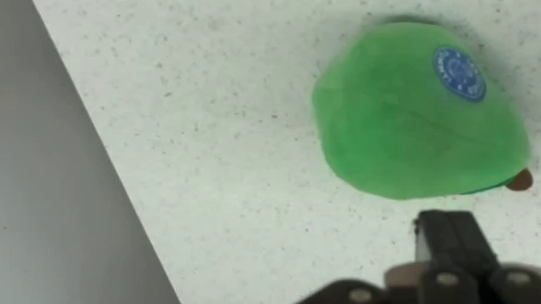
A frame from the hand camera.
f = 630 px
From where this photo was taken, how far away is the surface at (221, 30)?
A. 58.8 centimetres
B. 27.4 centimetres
B.
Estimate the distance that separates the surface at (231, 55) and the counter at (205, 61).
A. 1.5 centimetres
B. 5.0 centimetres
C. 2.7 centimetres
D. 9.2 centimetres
A.
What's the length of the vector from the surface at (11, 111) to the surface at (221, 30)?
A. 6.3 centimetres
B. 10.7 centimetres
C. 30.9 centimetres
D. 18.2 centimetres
D.
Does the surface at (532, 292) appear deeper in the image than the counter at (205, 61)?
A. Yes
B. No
B.
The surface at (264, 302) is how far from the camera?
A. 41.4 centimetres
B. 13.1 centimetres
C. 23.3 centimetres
A.
